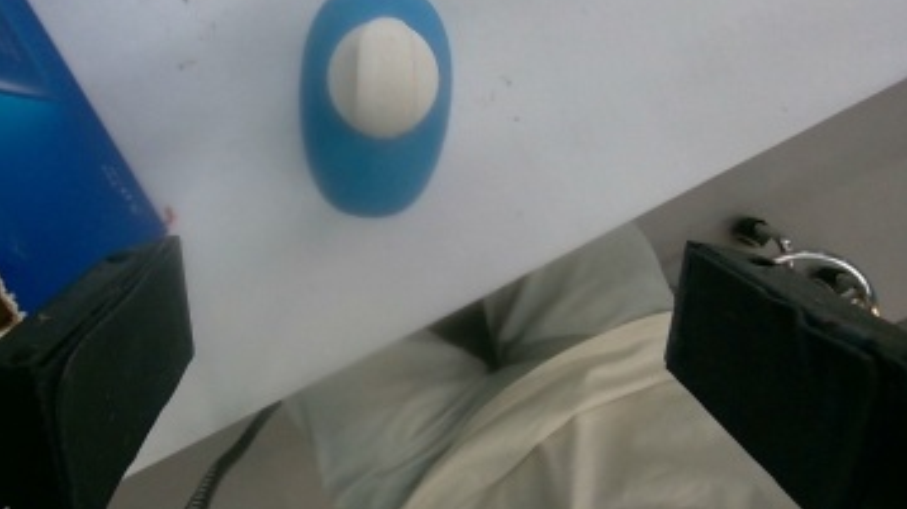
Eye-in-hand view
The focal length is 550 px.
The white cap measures thirty-two millimetres across.
